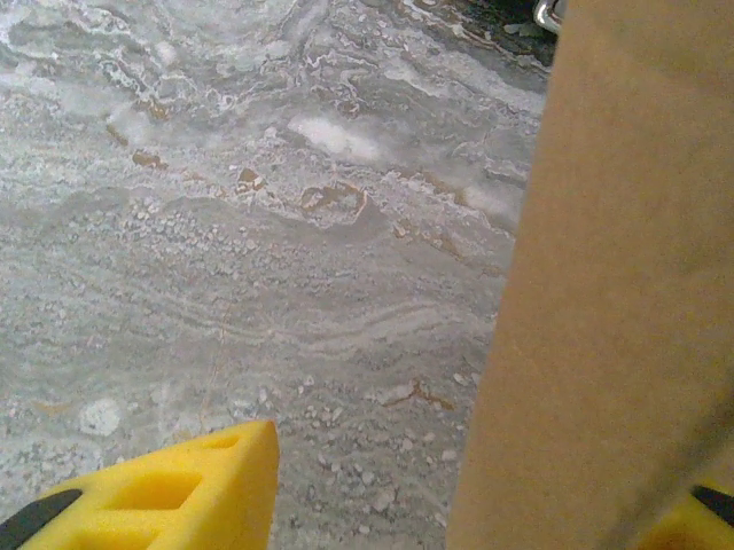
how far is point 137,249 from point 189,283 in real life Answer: 2.0 cm
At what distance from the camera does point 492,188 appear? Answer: 16.1 cm
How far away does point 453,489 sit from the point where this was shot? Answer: 12.9 cm
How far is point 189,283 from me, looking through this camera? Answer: 13.9 cm
